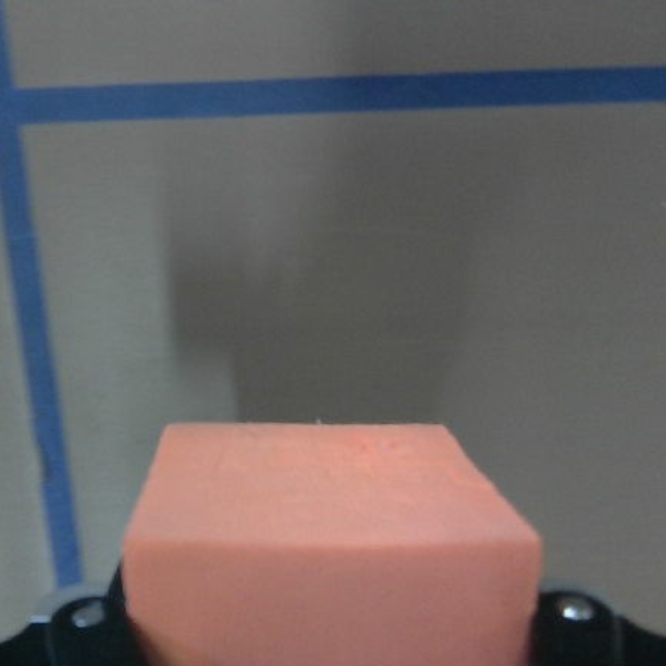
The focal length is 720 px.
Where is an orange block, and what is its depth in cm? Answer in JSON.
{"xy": [333, 581], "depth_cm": 10.4}
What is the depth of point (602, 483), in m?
0.245
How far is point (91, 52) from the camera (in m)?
0.209
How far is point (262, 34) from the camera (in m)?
0.208
